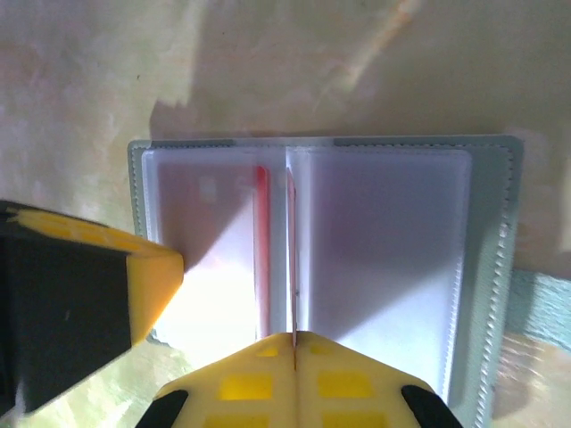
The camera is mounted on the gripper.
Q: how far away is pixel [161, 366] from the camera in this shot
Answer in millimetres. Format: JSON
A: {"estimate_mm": 192}
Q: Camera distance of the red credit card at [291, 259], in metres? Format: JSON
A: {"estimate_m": 0.126}
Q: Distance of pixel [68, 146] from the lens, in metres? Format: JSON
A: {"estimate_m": 0.193}
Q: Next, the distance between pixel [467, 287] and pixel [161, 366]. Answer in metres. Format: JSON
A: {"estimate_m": 0.165}
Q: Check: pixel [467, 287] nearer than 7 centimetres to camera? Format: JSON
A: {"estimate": false}
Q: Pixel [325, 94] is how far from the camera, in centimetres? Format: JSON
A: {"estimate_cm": 12.6}
